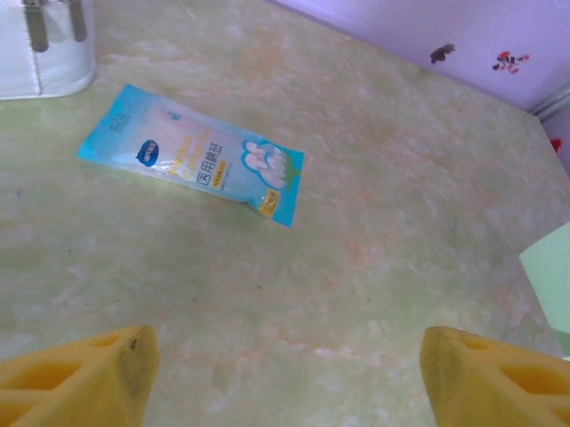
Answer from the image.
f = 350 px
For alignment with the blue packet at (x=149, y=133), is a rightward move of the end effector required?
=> no
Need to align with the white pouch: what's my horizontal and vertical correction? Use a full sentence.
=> The sideways and vertical offset from the gripper's axis to the white pouch is 164 mm to the left and 64 mm up.
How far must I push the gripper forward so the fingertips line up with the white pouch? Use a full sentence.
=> In the pointing direction, the distance still to close between the jaws and the white pouch is 188 mm.
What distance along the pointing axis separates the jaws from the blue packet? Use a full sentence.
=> Looking down the gripper's axis, the fingertips are behind the blue packet by 215 mm.
